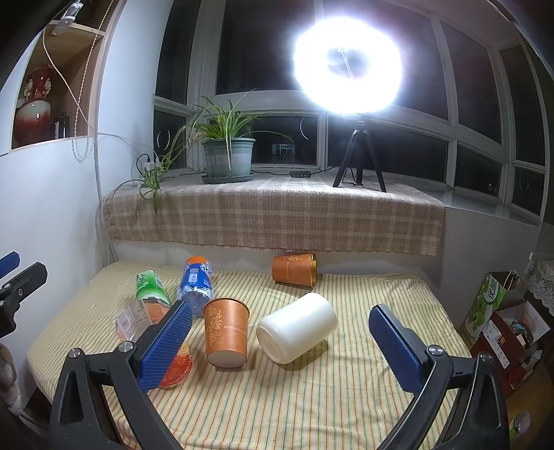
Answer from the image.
orange cup pixel ... (227, 334)
white cup (x, y) ... (298, 327)
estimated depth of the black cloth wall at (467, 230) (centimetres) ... not in the image
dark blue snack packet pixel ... not in frame
